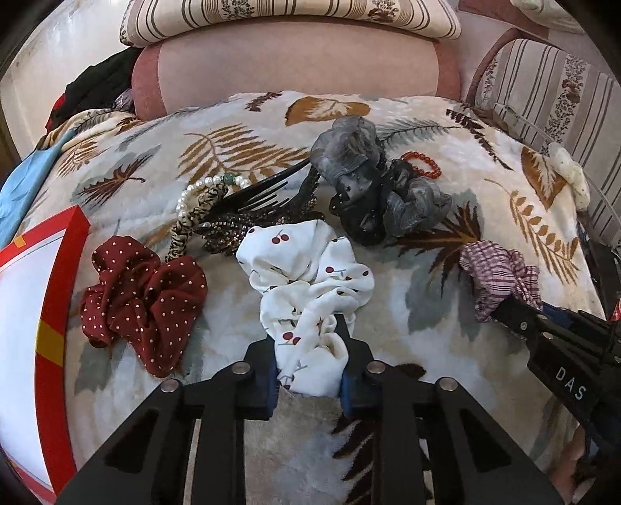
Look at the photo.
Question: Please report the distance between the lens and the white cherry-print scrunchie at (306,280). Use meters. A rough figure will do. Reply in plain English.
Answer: The white cherry-print scrunchie at (306,280) sits about 0.11 metres away.

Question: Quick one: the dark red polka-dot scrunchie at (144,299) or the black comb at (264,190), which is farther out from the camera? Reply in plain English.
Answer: It's the black comb.

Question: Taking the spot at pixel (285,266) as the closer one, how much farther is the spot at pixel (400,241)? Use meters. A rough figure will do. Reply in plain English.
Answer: By about 0.06 metres.

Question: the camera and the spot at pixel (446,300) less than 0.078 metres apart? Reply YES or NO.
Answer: NO

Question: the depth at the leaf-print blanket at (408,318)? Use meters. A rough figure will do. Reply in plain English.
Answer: 0.13 metres or so.

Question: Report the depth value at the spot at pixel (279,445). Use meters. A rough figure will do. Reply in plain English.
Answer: 0.09 metres, roughly.

